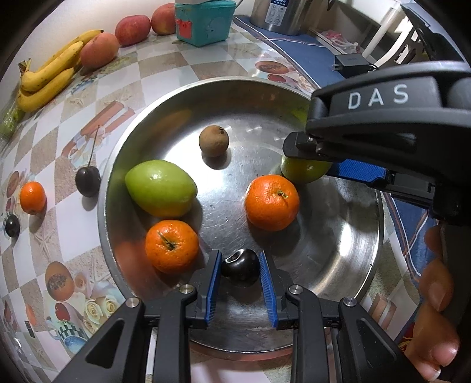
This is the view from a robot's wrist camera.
Is the brown fruit @ column 213, row 140 narrow enough to go between the gripper's fingers at their full opening of 60 mm? Format: JSON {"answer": true}
Which way does the steel bowl @ column 117, row 164 need to move, left or right, to be horizontally centred in the photo? Format: JSON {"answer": "right"}
in the frame, does the stemmed dark cherry sit left or right of the small dark plum? Format: JSON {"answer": "left"}
To get to the small dark plum, must the larger green fruit @ column 160, row 188 move right or left in the picture? Format: JSON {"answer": "right"}
Toward the steel bowl @ column 117, row 164: must the brown fruit @ column 213, row 140 shift left or right in the frame? Format: JSON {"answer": "left"}
